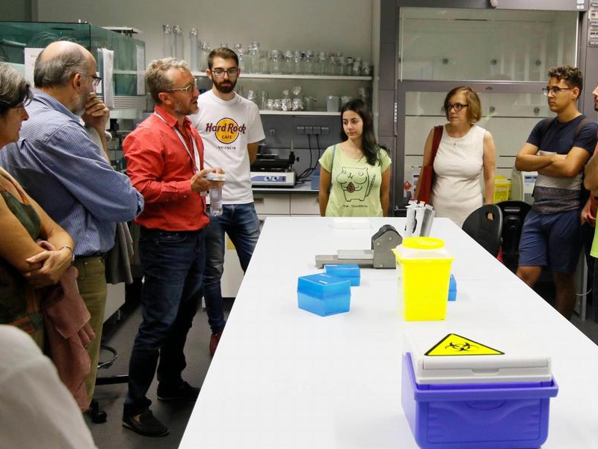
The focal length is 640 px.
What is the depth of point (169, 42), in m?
5.078
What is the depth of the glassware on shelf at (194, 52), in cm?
508.6
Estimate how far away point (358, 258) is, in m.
2.400
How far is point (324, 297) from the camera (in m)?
1.872
